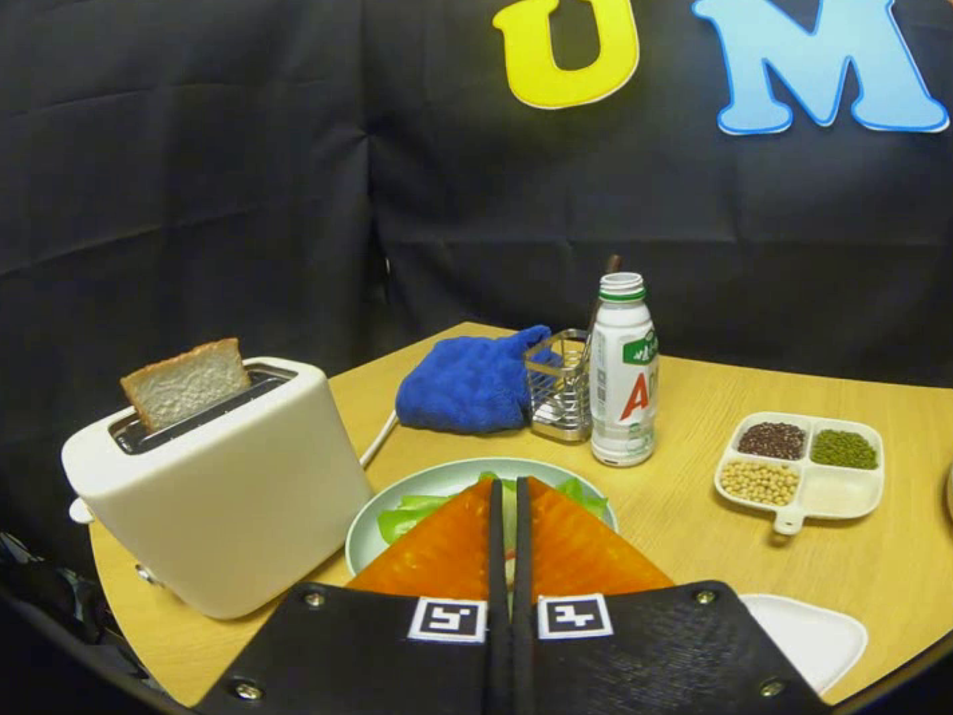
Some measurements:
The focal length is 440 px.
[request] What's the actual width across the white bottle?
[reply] 2.4 inches
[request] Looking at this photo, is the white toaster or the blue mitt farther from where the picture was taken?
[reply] the blue mitt
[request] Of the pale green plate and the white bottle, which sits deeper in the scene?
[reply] the white bottle
